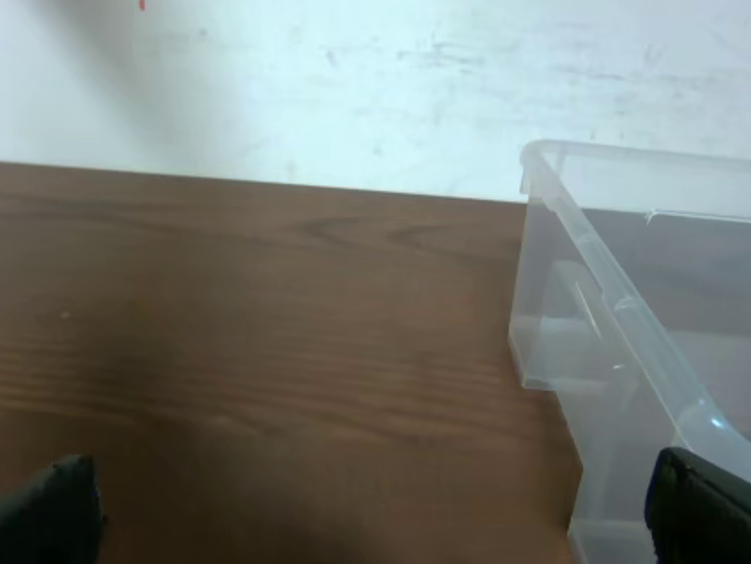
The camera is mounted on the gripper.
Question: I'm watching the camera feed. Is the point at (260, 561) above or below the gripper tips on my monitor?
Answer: below

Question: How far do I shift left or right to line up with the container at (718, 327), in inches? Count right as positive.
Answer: 10

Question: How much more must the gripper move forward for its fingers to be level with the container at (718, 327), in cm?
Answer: 29

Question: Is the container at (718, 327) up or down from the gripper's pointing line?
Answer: down

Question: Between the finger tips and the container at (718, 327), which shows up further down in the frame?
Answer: the finger tips

